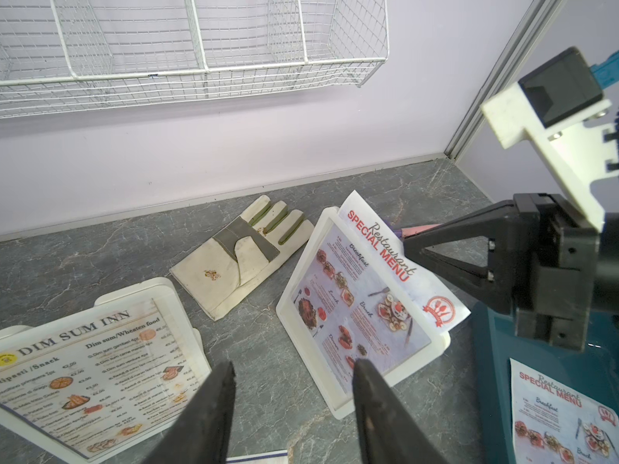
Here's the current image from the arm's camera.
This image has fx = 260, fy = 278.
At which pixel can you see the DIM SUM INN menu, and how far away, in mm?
(x=74, y=373), 217 mm

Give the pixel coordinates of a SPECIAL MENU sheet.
(x=432, y=293)

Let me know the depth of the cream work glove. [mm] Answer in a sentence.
The camera is 484 mm from the cream work glove.

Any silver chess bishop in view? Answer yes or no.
no

